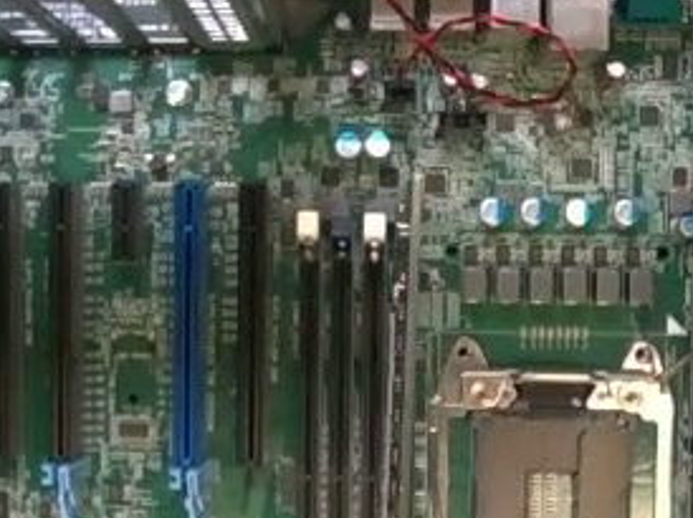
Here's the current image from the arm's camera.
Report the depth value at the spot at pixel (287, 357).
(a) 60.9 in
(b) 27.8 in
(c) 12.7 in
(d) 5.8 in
(c)

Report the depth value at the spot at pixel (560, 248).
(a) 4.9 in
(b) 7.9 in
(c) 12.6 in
(c)

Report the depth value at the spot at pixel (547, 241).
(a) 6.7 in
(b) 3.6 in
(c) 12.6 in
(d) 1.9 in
(c)

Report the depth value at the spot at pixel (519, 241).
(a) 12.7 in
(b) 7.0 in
(a)

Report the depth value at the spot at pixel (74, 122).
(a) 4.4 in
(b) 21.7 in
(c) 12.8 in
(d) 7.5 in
(c)

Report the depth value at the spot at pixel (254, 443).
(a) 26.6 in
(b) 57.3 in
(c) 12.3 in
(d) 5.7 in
(c)

